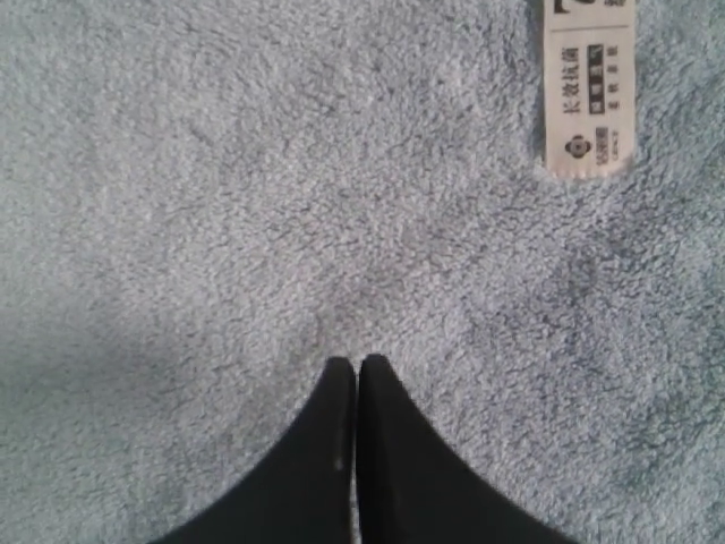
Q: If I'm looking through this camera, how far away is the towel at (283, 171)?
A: about 14.6 cm
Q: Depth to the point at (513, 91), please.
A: about 13.8 cm
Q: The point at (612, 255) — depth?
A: about 13.6 cm
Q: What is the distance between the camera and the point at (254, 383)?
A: about 14.9 cm
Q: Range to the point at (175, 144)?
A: about 15.0 cm
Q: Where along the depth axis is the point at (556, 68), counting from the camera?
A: about 13.6 cm
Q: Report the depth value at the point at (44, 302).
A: about 15.6 cm
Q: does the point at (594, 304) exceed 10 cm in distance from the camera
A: yes
